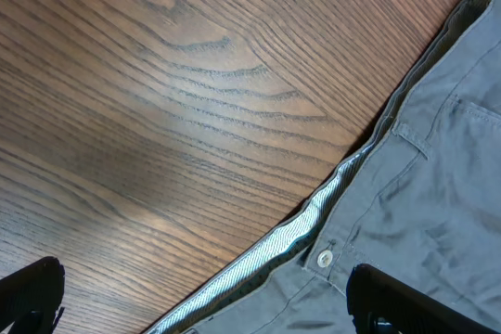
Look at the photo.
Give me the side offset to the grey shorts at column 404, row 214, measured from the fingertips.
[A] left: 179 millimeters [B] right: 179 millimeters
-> B
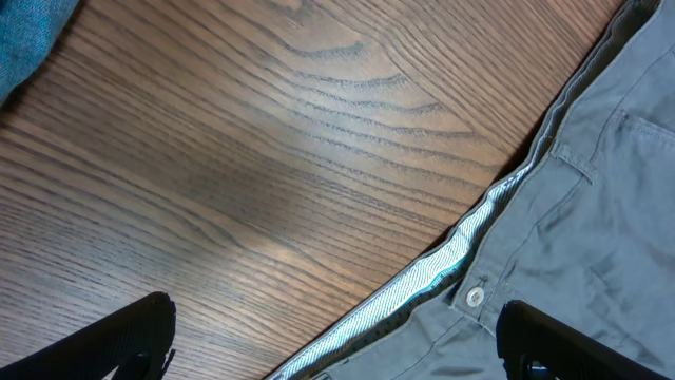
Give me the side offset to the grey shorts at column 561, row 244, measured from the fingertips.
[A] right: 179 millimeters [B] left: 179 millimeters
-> A
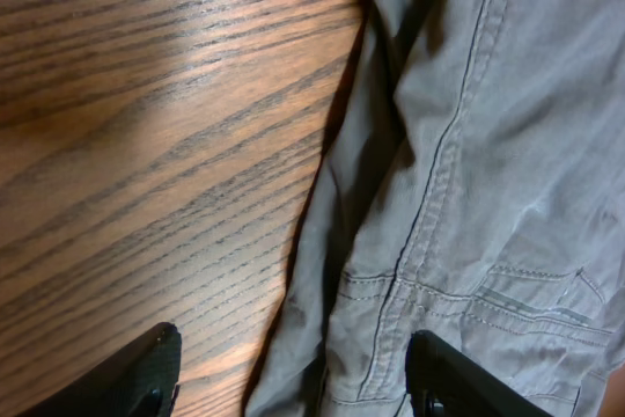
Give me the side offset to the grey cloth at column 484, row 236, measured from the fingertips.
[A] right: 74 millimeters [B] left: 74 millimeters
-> A
